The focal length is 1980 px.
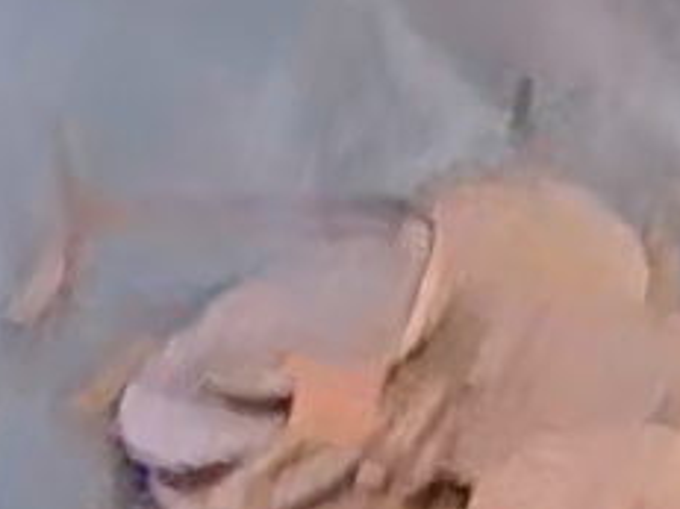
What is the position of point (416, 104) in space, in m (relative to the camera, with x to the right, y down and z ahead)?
(0.056, -0.109, 1.434)

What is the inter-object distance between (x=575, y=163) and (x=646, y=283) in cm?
15.6

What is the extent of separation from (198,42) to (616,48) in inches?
12.29

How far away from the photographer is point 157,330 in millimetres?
1254

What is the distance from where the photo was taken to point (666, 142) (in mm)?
1367

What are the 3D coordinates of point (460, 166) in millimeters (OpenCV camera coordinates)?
(85, -62, 1382)

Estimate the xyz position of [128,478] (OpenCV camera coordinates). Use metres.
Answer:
(-0.128, 0.135, 1.198)

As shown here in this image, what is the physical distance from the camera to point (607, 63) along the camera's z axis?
1.445 metres

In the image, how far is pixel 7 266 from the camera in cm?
131.4

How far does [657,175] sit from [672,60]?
126mm

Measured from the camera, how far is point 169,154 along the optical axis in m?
1.381

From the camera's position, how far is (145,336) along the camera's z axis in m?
1.251

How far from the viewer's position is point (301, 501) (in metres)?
1.096

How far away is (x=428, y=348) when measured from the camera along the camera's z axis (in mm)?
1137

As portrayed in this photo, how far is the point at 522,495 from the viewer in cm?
101.1

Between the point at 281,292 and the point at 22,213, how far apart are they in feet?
0.673
